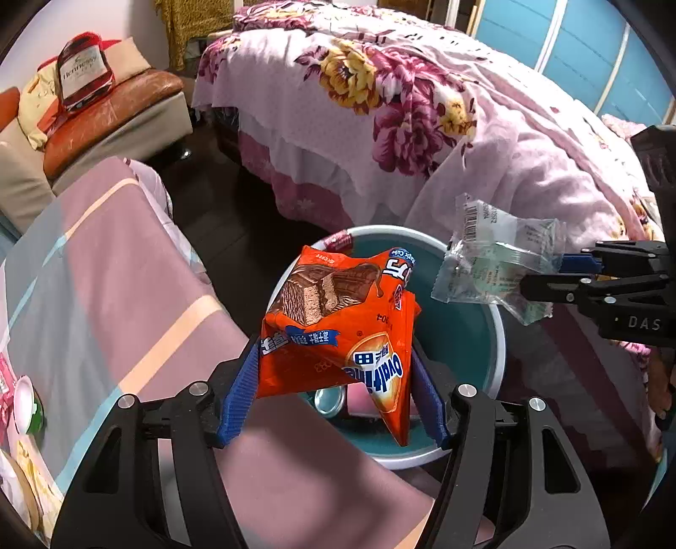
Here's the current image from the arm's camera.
Please identify which of the spot at column 220, row 419 and the spot at column 352, row 189 is nearest the camera. The spot at column 220, row 419
Ranking the spot at column 361, row 296 and the spot at column 317, row 415 by distance from the camera, which comes out farther? The spot at column 317, row 415
Estimate depth: the spot at column 240, row 105. (Unit: inches) 18 inches
Judging by depth only, is the spot at column 513, row 275 nearer to the viewer than the spot at column 219, row 417? (yes/no) No
